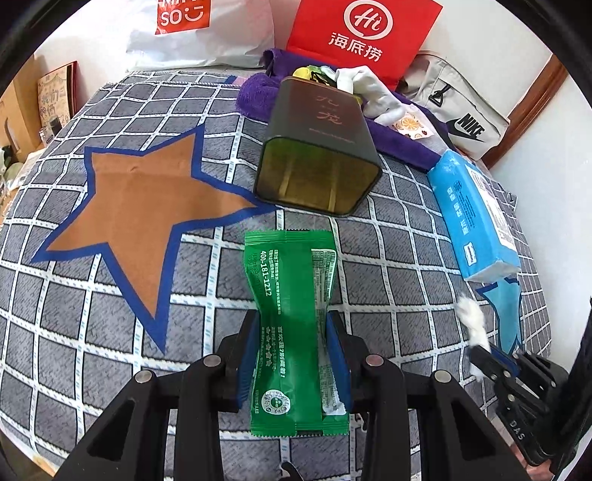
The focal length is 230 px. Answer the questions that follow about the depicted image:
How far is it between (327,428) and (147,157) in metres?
0.234

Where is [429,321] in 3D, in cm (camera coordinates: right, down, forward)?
(11.3, 6.6, 16.4)

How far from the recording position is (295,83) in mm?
177

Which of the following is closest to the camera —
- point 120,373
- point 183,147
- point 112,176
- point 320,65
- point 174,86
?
point 120,373

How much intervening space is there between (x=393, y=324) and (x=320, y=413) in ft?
0.291

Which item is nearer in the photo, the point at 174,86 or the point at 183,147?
the point at 183,147

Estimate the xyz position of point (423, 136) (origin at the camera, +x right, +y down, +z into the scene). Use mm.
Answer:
(196, -164, 294)

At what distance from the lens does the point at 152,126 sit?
0.185 metres

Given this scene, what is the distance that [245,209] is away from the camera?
16.6 cm

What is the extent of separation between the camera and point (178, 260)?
0.131m

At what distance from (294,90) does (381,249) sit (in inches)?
6.01

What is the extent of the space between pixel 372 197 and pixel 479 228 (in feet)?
0.405

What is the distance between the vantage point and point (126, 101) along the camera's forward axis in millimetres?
194

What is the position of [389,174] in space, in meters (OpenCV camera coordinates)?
(0.109, -0.078, 0.247)

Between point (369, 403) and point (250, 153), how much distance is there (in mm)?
198

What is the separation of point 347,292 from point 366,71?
0.256 m

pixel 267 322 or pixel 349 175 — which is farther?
pixel 349 175

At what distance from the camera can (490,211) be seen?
0.193 meters

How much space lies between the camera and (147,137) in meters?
0.175

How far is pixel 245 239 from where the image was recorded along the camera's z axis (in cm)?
14.2

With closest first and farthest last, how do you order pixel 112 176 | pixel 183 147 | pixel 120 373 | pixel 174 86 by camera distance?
1. pixel 120 373
2. pixel 112 176
3. pixel 183 147
4. pixel 174 86

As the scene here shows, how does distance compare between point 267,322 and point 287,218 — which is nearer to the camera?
point 267,322

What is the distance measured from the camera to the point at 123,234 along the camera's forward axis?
5.00 inches
